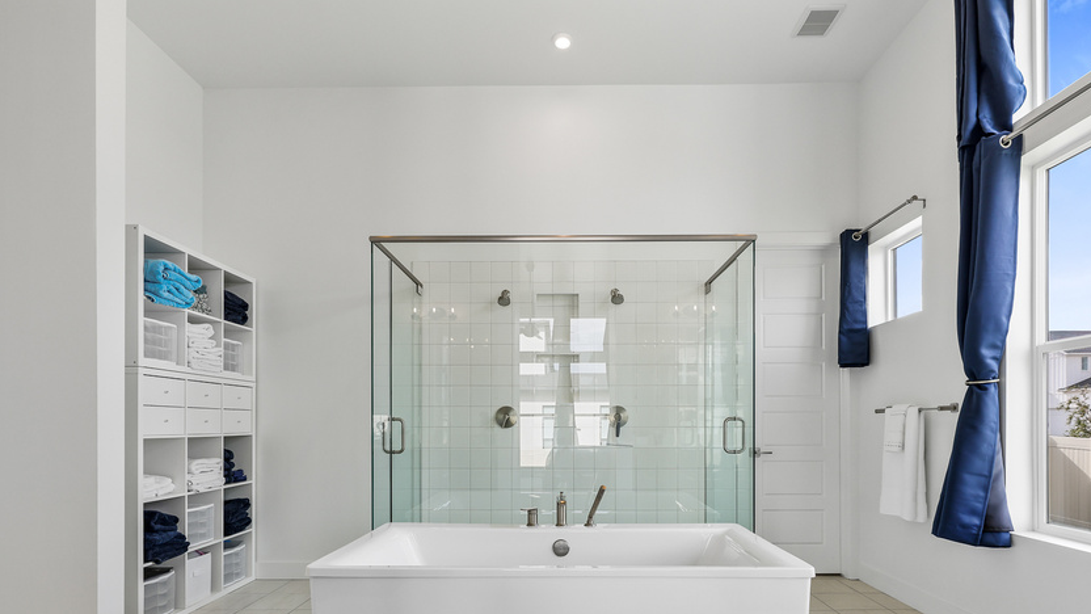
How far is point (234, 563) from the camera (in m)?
4.19
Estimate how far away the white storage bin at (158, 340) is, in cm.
344.7
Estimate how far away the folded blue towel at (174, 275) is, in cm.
343.6
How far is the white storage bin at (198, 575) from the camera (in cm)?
375.4
